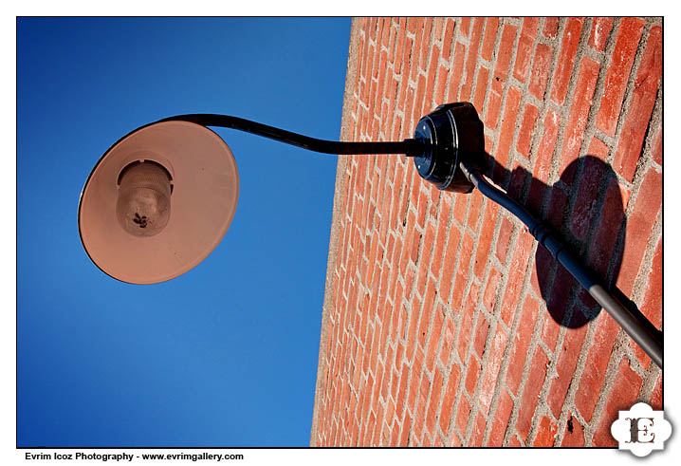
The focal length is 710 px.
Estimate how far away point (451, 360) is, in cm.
146.1
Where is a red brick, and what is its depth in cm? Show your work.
Position in the image: (639, 106)
Edge pixels: (624, 177), (658, 27)
Apparent size = sqrt((658 - 624)**2 + (177 - 27)**2) = 154 px
Actual size ~ 20.7 cm
Depth = focal length * actual size / apparent size = 710 * 20.7 / 154 = 95.4 cm
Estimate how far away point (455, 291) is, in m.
1.450
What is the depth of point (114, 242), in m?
1.159
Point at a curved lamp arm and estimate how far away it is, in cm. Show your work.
Position in the image: (302, 139)
Edge pixels: (159, 121), (419, 153)
Apparent size = sqrt((419 - 159)**2 + (153 - 121)**2) = 262 px
Actual size ~ 47.2 cm
Depth = focal length * actual size / apparent size = 710 * 47.2 / 262 = 127.9 cm
